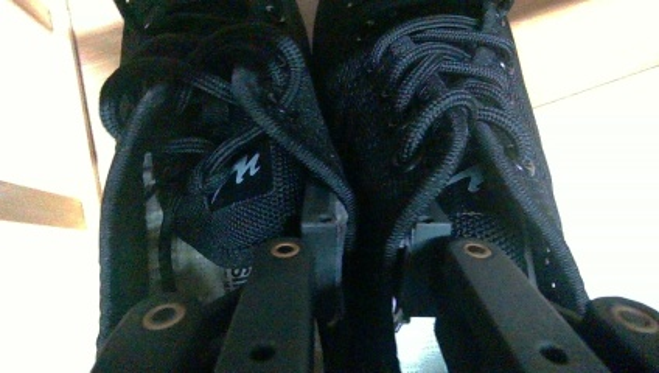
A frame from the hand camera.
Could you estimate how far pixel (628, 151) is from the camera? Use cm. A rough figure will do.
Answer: It's about 19 cm away.
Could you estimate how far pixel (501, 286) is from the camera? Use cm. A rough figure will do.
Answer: It's about 6 cm away.
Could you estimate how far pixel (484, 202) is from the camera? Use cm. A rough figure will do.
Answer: It's about 9 cm away.
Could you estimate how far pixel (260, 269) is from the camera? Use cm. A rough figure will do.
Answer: It's about 7 cm away.
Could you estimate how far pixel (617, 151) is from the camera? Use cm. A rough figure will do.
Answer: It's about 19 cm away.
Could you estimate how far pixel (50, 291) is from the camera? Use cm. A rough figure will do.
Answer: It's about 19 cm away.
